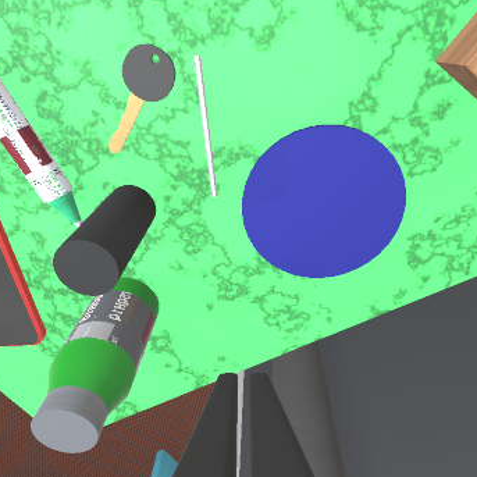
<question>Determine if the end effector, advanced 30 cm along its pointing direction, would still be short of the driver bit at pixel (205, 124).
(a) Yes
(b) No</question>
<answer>b</answer>
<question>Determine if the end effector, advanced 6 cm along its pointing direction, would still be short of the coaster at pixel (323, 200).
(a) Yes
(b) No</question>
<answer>a</answer>
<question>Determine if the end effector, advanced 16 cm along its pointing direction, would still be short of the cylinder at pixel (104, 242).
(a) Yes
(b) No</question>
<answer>b</answer>
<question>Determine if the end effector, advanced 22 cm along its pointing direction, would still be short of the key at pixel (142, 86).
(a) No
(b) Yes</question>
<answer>a</answer>
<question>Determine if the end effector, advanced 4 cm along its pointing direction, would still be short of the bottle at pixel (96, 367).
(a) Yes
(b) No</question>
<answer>a</answer>
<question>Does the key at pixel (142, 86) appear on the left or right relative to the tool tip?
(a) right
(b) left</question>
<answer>b</answer>
